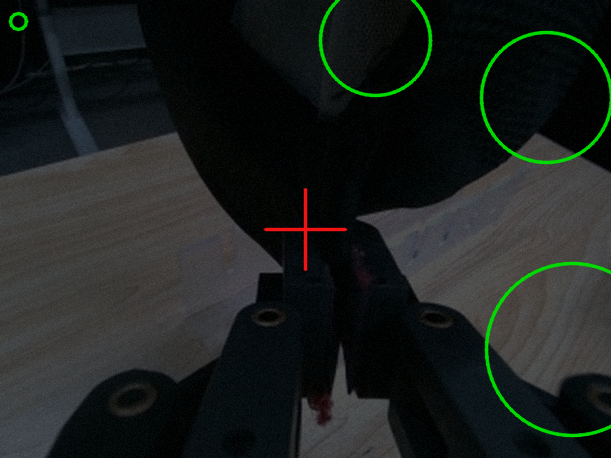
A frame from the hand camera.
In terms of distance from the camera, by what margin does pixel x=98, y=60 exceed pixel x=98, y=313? 151.8 cm.
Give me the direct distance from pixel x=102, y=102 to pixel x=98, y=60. 29.0 cm.
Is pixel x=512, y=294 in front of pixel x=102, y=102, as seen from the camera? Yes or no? Yes.
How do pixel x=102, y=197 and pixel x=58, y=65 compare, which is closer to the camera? Pixel x=102, y=197.
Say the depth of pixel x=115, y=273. 30.2 cm.
